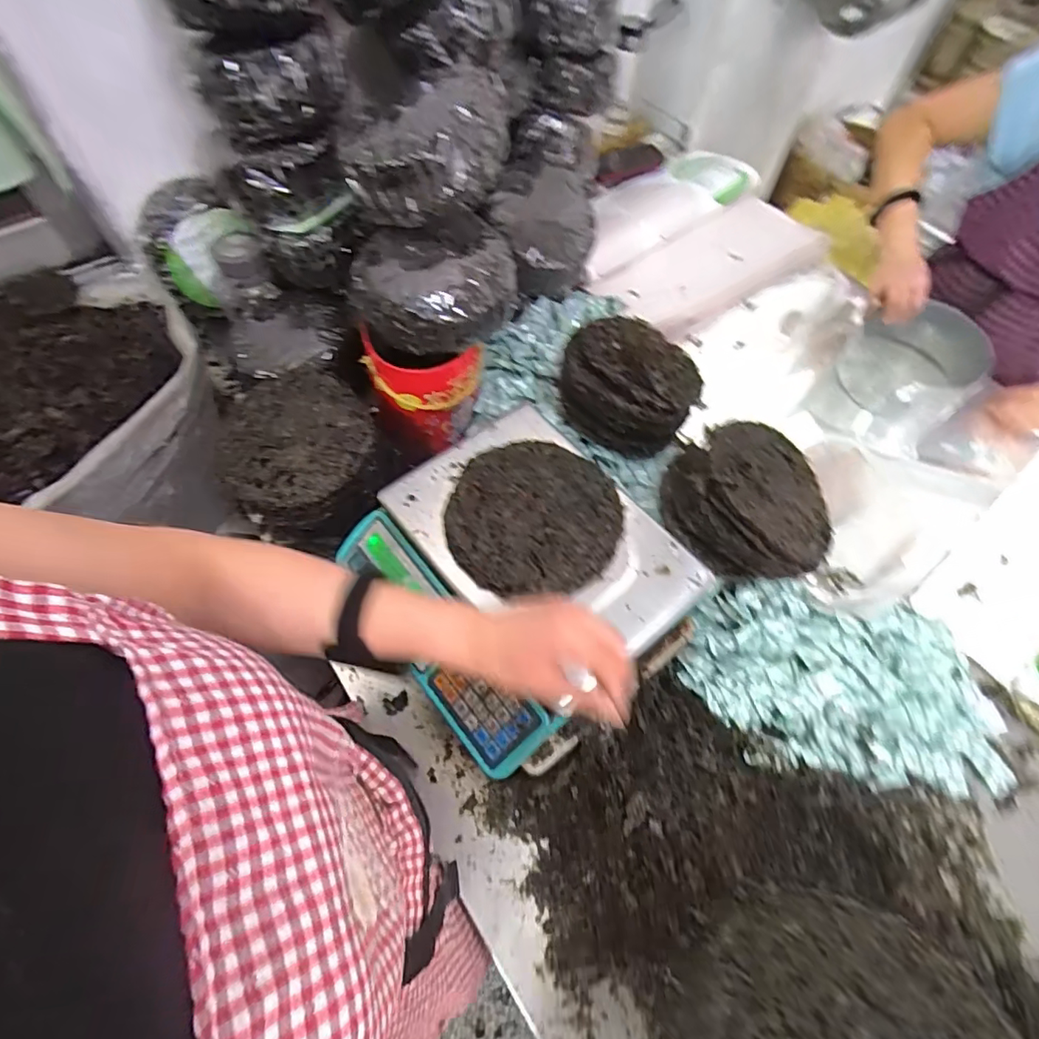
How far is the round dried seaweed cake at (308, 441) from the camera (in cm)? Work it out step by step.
Edges: (221, 437), (376, 437)
Actual span ~ 20.2 cm
Span in the image = 376 - 221 = 155 px
Focal length ~ 540 px
Distance from the camera = focal length * actual span / span in the image = 540 * 20.2 / 155 = 70.4 cm
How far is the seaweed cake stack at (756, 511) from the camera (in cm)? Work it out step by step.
Edges: (659, 504), (826, 504)
Actual span ~ 21.9 cm
Span in the image = 826 - 659 = 167 px
Distance from the camera = focal length * actual span / span in the image = 540 * 21.9 / 167 = 70.8 cm
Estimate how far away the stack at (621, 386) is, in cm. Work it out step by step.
Edges: (566, 344), (683, 423)
Actual span ~ 20.4 cm
Span in the image = sqrt((683 - 566)**2 + (423 - 344)**2) = 141 px
Distance from the camera = focal length * actual span / span in the image = 540 * 20.4 / 141 = 78.1 cm
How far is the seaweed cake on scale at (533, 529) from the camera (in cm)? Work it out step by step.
Edges: (442, 519), (624, 519)
Actual span ~ 20.4 cm
Span in the image = 624 - 442 = 182 px
Distance from the camera = focal length * actual span / span in the image = 540 * 20.4 / 182 = 60.5 cm
